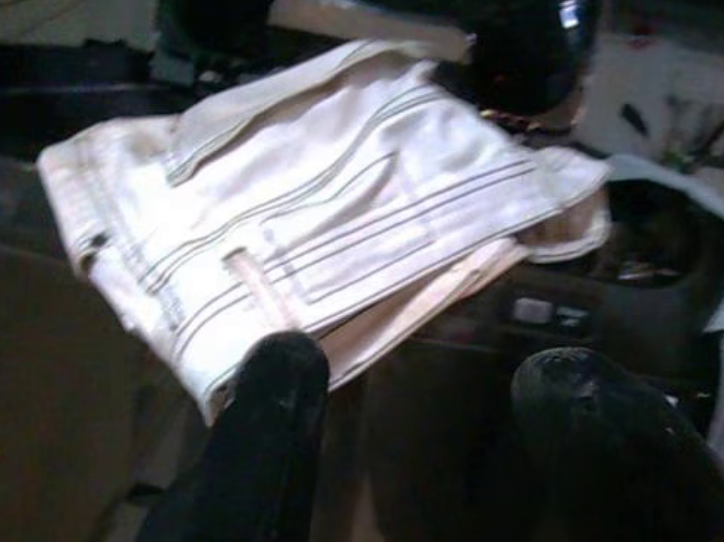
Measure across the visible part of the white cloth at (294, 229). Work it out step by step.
True size ≈ 20.8 cm
Edges: (101, 292), (534, 151)
Size in the image = √((534 - 101)² + (292 - 151)²) = 455 px
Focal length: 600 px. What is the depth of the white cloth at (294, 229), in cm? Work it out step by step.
Depth = focal length × true size / size in the image = 600 × 20.8 / 455 = 27.4 cm
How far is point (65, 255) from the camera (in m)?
0.296
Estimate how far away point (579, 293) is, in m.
0.278
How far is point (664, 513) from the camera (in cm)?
6.4
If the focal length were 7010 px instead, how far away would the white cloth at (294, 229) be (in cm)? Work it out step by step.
Depth = focal length × true size / size in the image = 7010 × 20.8 / 455 = 320.5 cm
